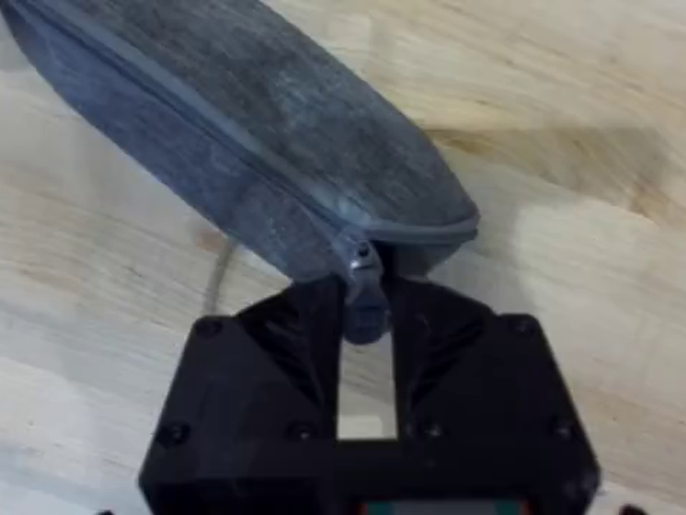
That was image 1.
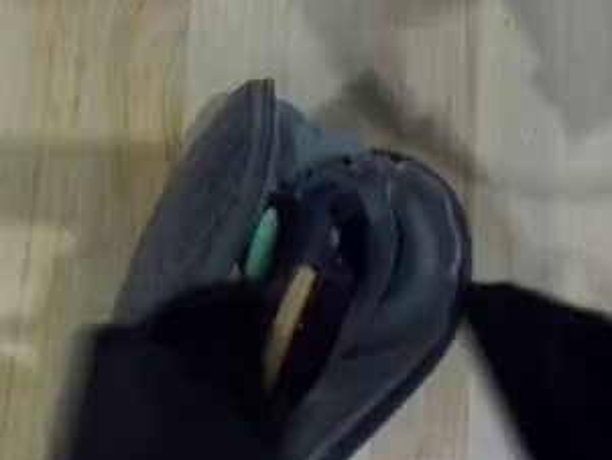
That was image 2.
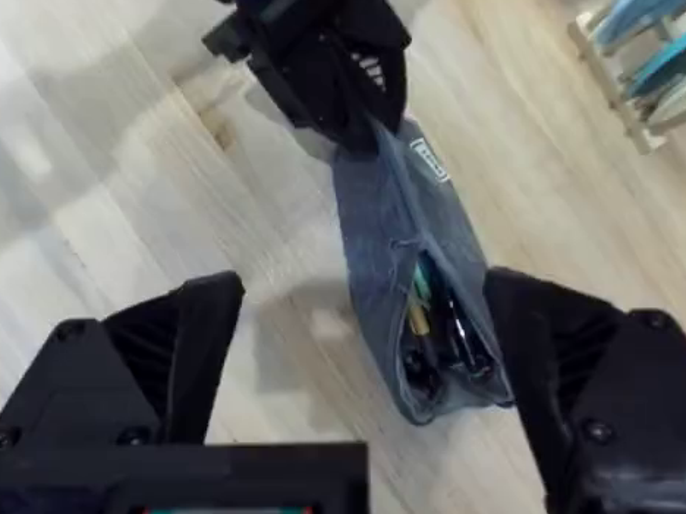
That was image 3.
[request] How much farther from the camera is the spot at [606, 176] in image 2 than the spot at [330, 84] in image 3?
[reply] 6.2 cm
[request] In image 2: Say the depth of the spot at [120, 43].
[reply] 31.8 cm
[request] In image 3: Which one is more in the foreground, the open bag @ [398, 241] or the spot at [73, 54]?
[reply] the open bag @ [398, 241]
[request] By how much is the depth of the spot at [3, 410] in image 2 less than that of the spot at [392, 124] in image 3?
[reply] 5.9 cm
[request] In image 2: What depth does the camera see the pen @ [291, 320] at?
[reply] 29.2 cm
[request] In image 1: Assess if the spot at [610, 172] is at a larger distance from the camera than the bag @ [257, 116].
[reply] yes
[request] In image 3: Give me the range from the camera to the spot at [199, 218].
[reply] 42.5 cm
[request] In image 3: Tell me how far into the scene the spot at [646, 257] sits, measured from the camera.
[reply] 43.7 cm
